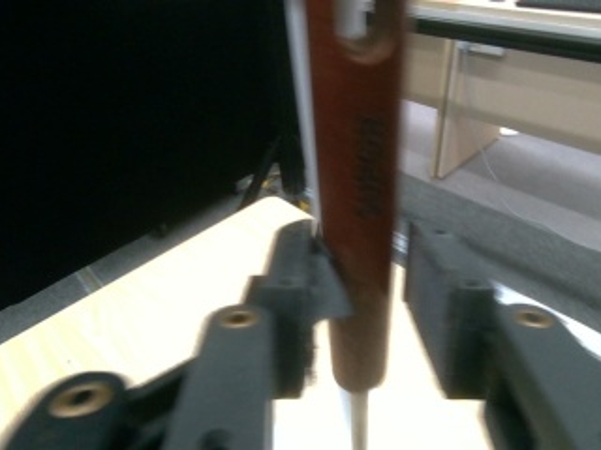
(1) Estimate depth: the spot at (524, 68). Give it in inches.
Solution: It's about 61.0 inches away.
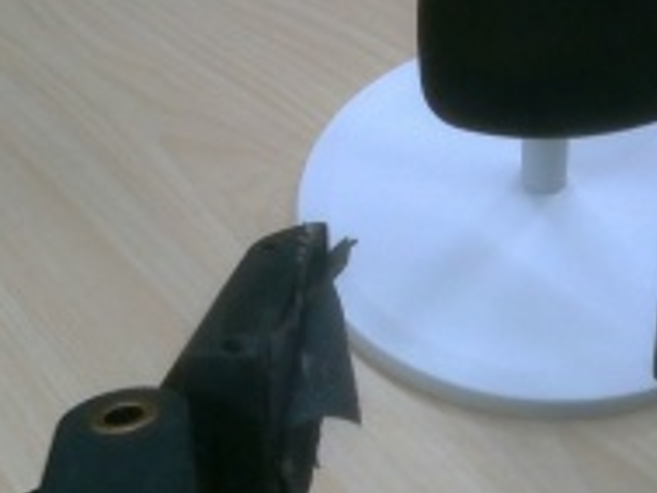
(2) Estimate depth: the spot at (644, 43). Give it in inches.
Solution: It's about 7.1 inches away.
